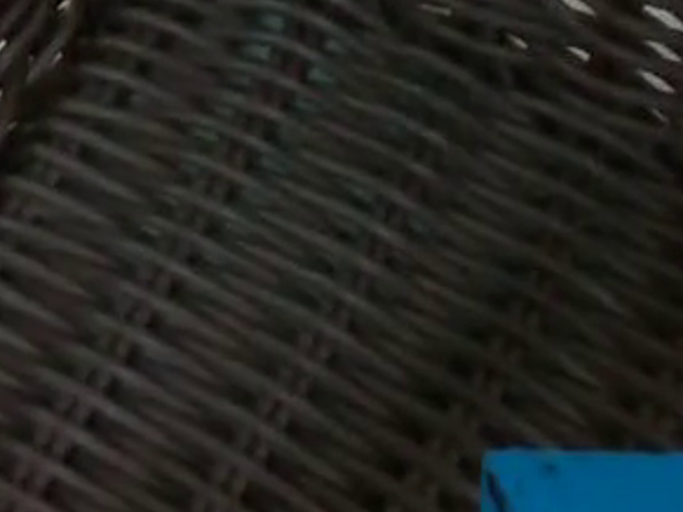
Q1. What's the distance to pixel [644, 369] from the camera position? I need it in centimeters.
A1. Maybe 20.7 cm.

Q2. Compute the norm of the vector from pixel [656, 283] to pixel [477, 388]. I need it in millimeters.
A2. The distance is about 30 mm.

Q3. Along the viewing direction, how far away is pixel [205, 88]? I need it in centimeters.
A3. Around 21.7 cm.

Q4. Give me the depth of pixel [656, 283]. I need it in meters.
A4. Roughly 0.210 m from the viewpoint.

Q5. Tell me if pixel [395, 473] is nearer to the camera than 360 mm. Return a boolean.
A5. true

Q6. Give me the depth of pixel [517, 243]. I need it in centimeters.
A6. Roughly 21.2 cm from the viewpoint.

